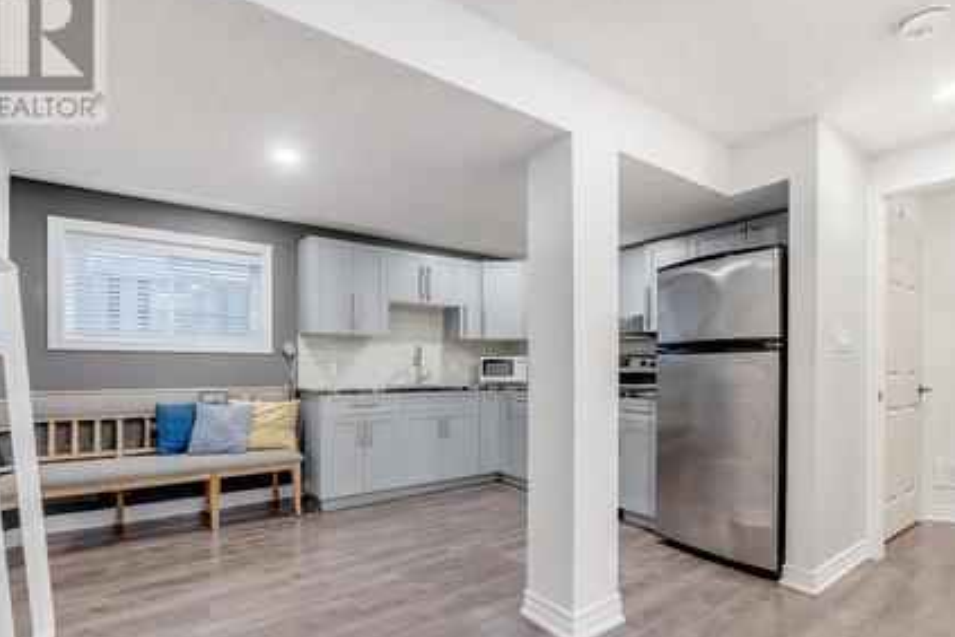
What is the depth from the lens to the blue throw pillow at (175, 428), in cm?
355.5
